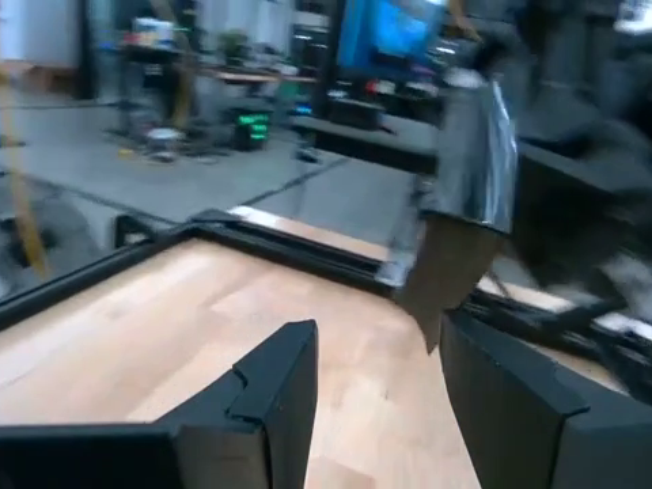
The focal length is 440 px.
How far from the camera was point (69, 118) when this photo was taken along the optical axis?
4876 mm

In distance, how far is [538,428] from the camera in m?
0.06

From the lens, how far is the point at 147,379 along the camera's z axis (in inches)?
14.38

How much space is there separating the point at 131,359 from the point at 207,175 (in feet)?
12.01

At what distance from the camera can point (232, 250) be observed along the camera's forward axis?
0.62 meters

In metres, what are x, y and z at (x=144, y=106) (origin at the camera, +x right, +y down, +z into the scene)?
(-1.853, -1.408, 4.519)

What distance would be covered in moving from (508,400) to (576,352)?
539 millimetres

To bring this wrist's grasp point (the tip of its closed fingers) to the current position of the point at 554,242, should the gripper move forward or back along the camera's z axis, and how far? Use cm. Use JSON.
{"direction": "forward", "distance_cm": 6.6}

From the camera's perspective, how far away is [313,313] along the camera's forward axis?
0.51m

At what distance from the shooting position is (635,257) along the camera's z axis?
17.0 cm

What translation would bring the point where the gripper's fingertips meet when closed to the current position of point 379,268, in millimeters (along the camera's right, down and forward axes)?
(64, 13, 510)

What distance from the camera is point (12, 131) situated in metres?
4.08

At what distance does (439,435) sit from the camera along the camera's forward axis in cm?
36.5

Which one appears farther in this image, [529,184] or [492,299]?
[492,299]

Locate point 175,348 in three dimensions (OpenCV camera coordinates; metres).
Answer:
(-0.139, 0.096, 0.408)

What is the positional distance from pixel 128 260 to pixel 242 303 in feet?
0.49

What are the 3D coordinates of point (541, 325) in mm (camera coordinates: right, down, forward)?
(265, 100, 534)

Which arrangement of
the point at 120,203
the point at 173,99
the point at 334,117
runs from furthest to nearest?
the point at 173,99 → the point at 120,203 → the point at 334,117

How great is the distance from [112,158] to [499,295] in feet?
12.93

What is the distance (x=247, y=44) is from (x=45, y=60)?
8.468 ft

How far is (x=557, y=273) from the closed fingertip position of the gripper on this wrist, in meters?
0.11

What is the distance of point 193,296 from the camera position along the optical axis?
496mm

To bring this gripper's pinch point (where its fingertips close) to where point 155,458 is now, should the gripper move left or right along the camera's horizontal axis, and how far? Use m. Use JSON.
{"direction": "left", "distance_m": 0.026}

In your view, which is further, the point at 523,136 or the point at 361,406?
the point at 361,406

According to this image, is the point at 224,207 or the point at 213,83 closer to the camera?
the point at 224,207

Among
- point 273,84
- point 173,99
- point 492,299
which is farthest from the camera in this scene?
point 273,84

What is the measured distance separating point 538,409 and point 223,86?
200.05 inches
